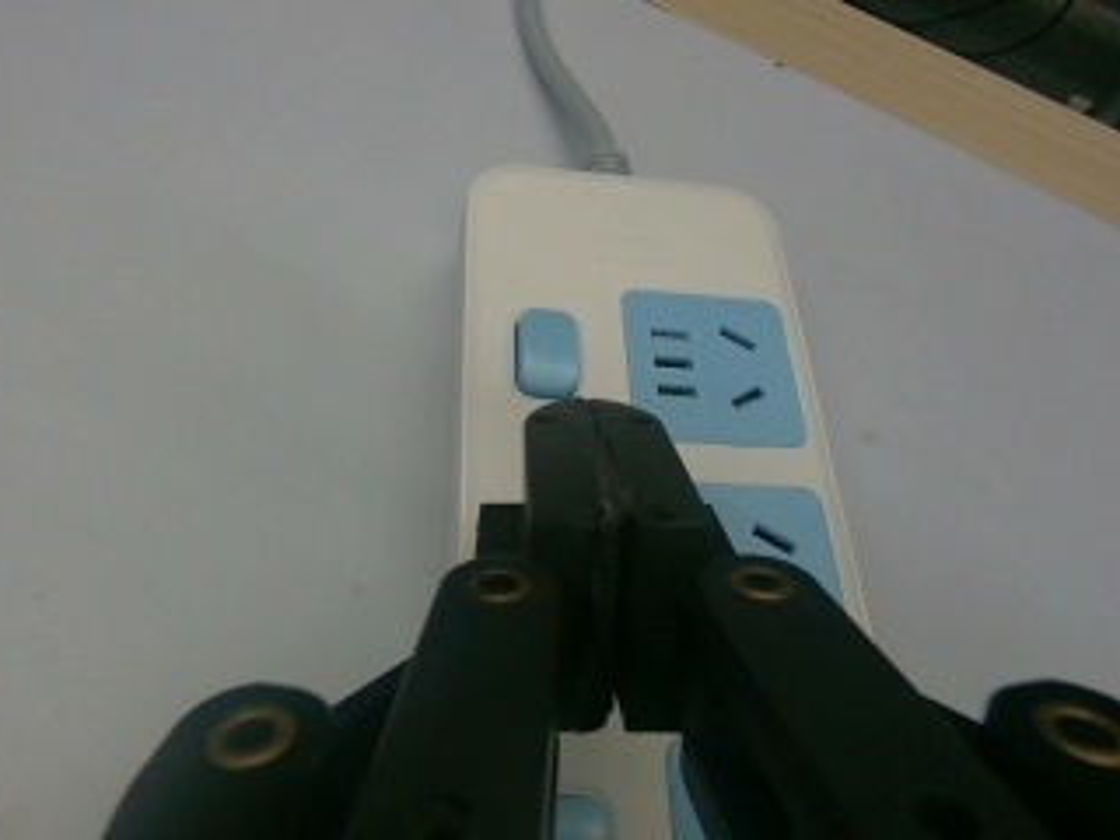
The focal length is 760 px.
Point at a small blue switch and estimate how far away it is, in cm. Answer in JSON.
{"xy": [544, 323], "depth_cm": 14.5}
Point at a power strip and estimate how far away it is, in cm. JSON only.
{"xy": [628, 281], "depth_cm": 15.7}
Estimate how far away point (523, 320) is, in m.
0.145
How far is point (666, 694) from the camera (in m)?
0.078
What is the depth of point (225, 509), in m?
0.151
